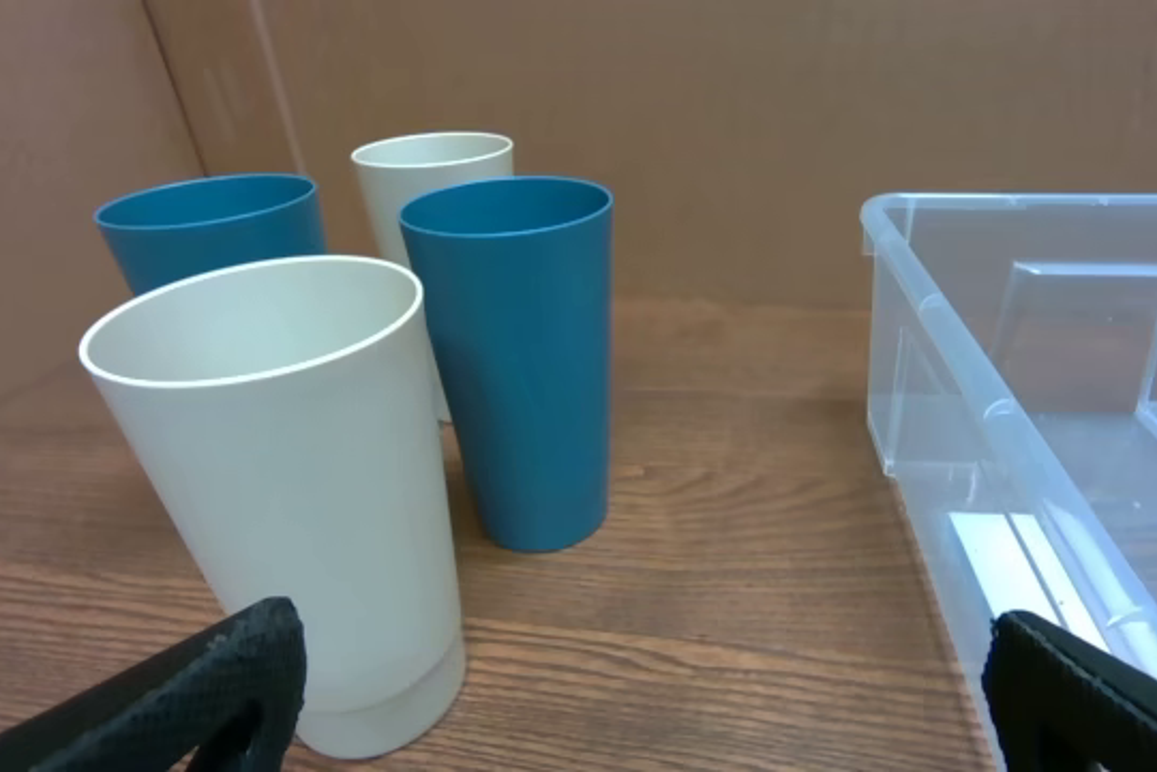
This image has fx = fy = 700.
| the white cup located at (266, 397) long side | 175 millimetres |
| the white cup located at (266, 397) camera depth | 171 millimetres |
